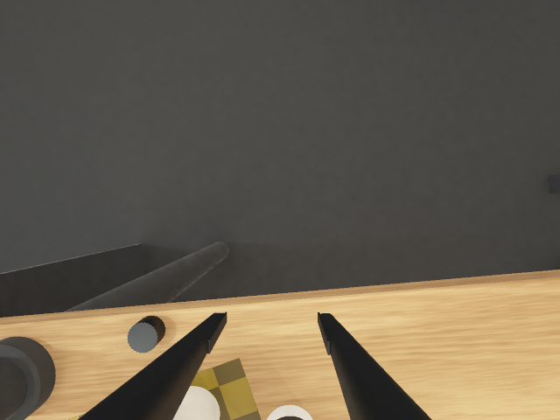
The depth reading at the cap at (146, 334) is 25.8 centimetres.
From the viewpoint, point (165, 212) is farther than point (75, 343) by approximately 93.5 centimetres.
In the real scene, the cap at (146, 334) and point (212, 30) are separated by 144.4 centimetres, point to point.
